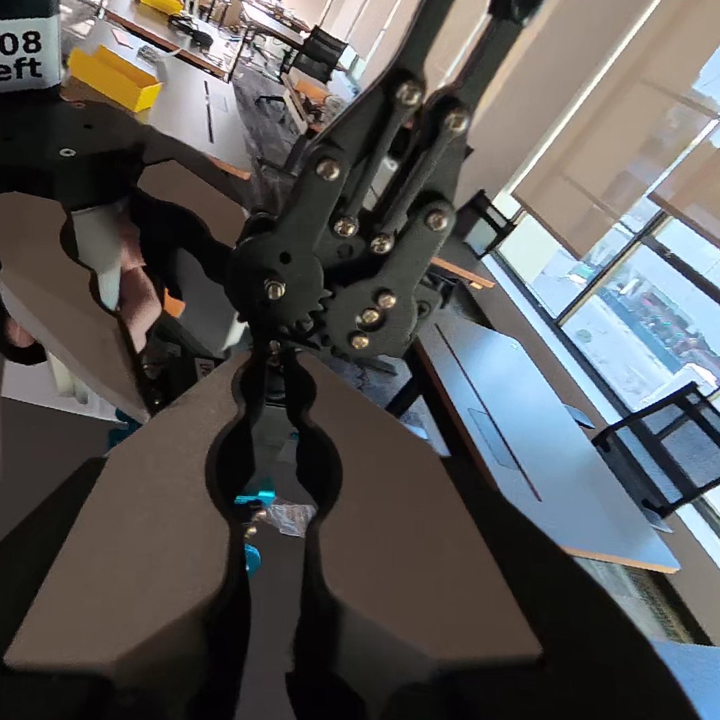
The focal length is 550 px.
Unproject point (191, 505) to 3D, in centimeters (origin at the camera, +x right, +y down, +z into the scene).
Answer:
(-2.7, 2.3, 8.1)

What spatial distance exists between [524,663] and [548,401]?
248.7 cm

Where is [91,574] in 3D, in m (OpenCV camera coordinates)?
(-0.036, 0.029, 0.068)

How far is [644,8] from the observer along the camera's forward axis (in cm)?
449.1

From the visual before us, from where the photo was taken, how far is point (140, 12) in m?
3.469

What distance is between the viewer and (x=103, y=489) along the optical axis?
0.270 ft

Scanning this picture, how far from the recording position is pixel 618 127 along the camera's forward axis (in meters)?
4.556

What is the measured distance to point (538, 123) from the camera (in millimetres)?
5043

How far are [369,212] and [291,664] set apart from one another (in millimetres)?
452

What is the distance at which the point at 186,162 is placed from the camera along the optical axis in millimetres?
214

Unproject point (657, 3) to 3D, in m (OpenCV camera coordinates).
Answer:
(2.065, -2.526, 4.505)

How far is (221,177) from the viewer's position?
211 mm

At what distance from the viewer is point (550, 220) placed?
4789 millimetres

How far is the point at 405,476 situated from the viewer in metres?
0.092
